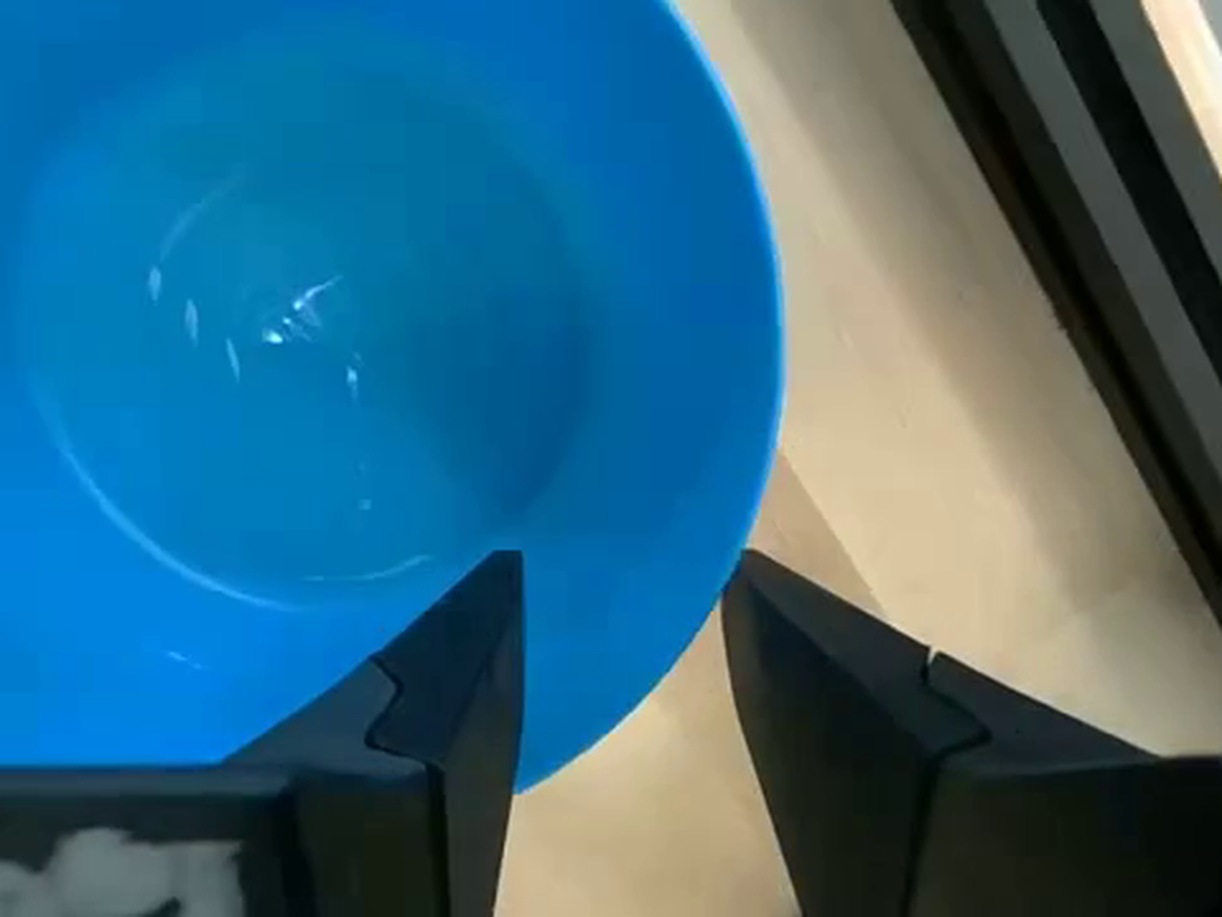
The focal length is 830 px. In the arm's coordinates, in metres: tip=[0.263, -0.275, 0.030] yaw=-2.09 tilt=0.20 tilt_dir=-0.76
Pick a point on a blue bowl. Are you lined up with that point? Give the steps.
Blue bowl: at (266, 289)
Where the gripper would land: (644, 594)
Offset right in the image ≈ -0.057 m
Offset up in the image ≈ 0.040 m
Image right, in the arm's axes = (cos(yaw), sin(yaw)) = (cos(-2.09), sin(-2.09)) = (-0.496, -0.868)
Image up, in the arm's axes = (-sin(yaw), cos(yaw)) = (0.868, -0.496)
Move = offset right × image right + offset up × image up = -0.057 × (-0.496, -0.868) + 0.040 × (0.868, -0.496) = (0.063, 0.030) m
Target = tip + move = (0.263, -0.275) + (0.063, 0.030) = (0.326, -0.245) m
Length of the move = √(0.063² + 0.030²) = 0.070 m
Lined up (within 0.02 m)? 0.070 ≥ 0.02, so no
